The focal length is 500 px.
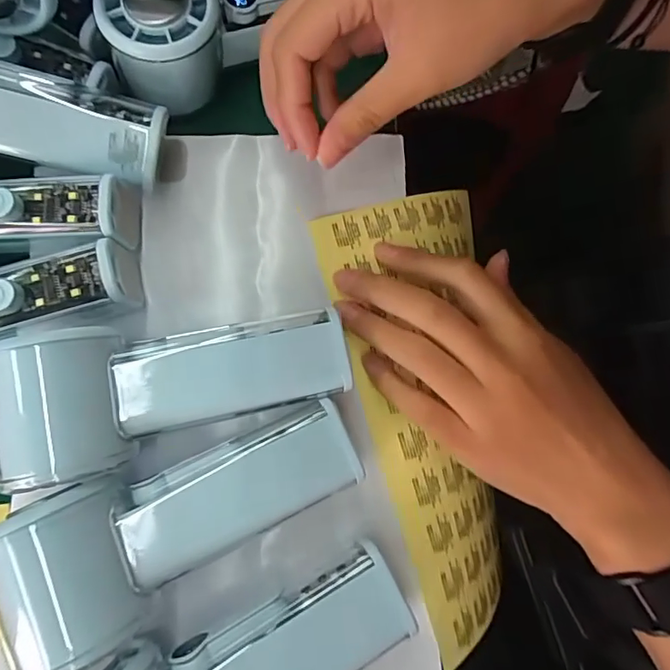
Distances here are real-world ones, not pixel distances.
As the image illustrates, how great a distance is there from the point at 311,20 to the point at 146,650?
10.20 inches

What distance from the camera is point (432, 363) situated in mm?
230

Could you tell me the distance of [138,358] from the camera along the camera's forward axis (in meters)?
0.206

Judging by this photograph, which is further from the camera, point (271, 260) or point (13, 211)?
point (271, 260)

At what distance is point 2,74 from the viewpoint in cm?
19.7

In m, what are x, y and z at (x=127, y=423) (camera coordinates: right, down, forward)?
(-0.089, 0.037, 0.205)

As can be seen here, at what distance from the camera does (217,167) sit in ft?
0.844

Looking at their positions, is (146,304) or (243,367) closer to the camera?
(243,367)

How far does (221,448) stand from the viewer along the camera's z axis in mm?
217

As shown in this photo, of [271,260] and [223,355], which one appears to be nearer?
[223,355]

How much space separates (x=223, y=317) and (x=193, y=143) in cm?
9.9

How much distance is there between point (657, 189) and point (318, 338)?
0.599m

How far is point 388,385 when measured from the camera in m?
0.238

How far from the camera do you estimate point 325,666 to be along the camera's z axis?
20.8 cm

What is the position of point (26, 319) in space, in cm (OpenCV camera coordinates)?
(-13.8, -0.7, 20.7)

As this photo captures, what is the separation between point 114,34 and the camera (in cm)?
20.9

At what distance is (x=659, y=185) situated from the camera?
2.080 ft

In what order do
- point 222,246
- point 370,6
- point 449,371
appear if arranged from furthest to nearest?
point 222,246 > point 449,371 > point 370,6

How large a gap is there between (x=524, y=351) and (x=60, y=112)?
235 mm

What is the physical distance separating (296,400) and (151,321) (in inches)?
3.37

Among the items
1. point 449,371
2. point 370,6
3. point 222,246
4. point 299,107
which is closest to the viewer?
point 370,6

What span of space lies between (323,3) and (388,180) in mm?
100

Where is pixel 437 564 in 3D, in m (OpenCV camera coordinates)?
(0.046, 0.106, 0.248)
